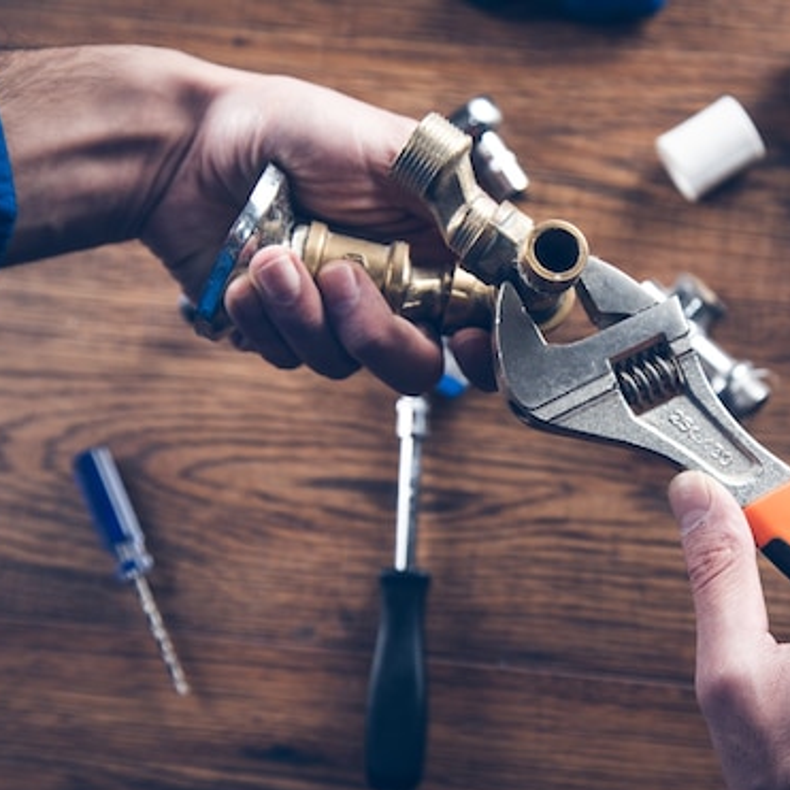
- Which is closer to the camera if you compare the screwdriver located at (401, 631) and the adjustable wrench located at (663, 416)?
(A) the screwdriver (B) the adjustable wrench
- (B)
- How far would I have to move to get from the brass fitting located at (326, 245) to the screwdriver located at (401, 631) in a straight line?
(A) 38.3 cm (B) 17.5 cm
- (B)
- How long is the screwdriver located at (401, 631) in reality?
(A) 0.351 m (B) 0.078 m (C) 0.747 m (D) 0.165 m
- (D)
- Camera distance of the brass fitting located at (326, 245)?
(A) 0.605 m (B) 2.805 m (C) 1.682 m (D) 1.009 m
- (A)
